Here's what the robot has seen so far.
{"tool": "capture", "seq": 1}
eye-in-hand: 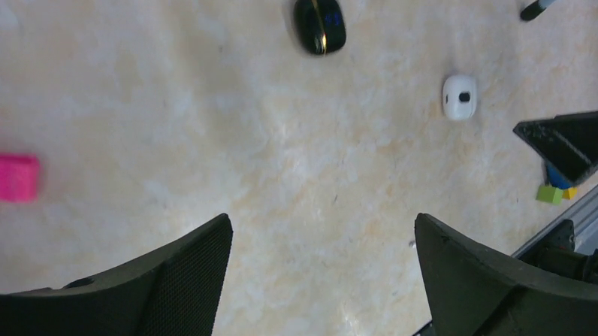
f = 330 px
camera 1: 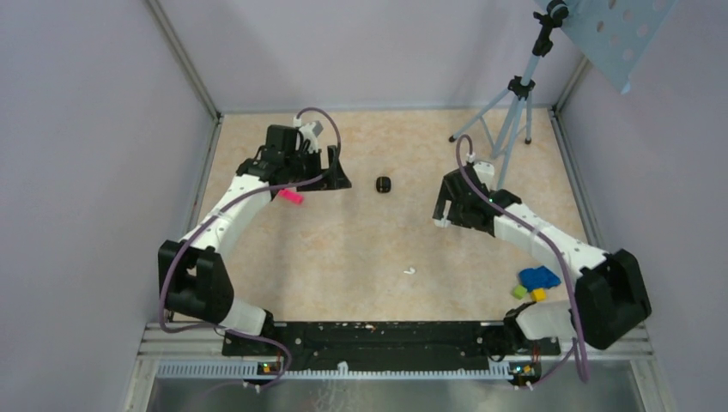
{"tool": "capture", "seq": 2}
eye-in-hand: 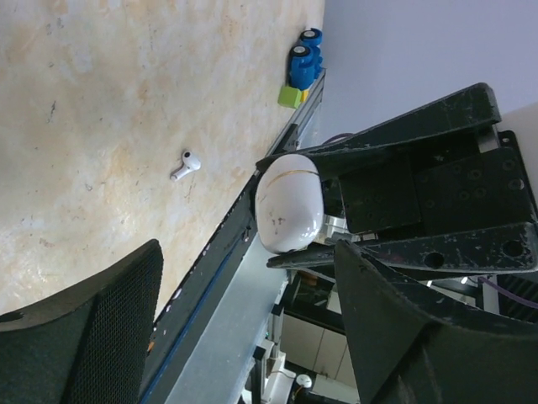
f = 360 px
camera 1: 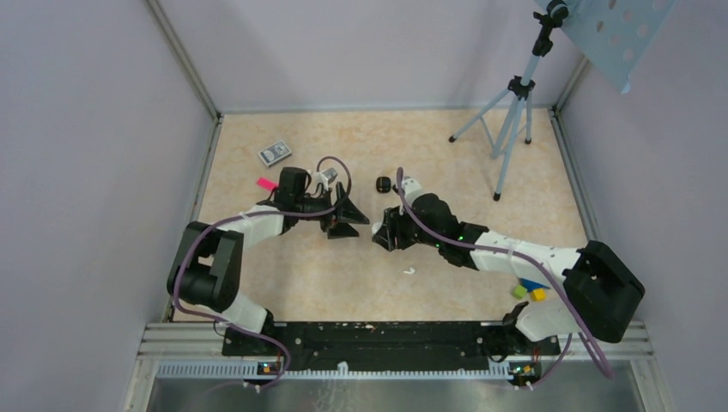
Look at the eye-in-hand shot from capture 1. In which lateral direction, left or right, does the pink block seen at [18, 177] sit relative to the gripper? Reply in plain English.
That's left.
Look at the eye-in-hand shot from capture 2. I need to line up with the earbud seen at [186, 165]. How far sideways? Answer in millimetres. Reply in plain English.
Around 53 mm to the left.
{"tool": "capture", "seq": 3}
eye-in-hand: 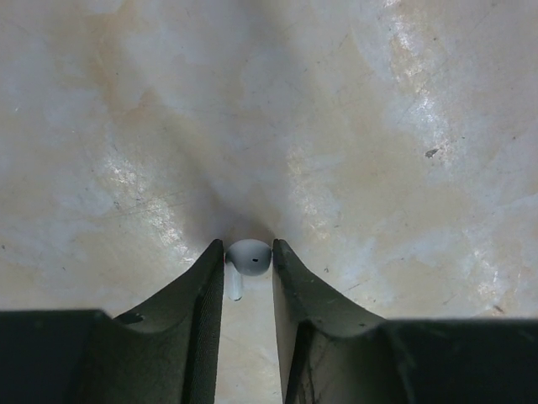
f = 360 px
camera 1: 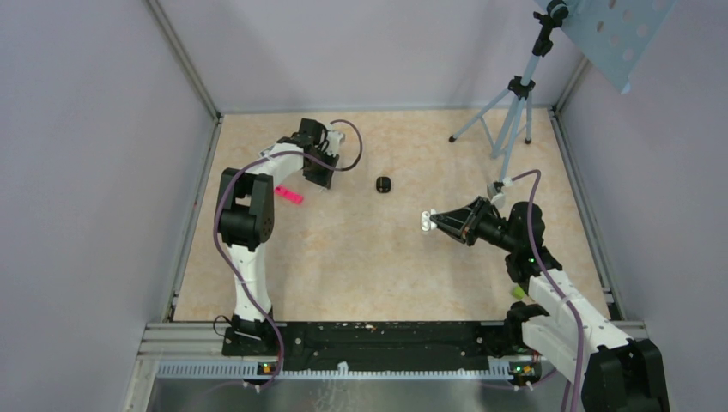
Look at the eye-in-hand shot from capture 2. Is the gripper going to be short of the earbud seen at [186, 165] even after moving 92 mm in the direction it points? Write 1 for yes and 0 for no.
1
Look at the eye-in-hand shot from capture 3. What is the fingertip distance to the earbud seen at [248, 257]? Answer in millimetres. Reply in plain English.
4 mm.
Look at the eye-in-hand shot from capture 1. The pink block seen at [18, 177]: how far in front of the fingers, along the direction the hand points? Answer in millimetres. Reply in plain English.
52 mm ahead.
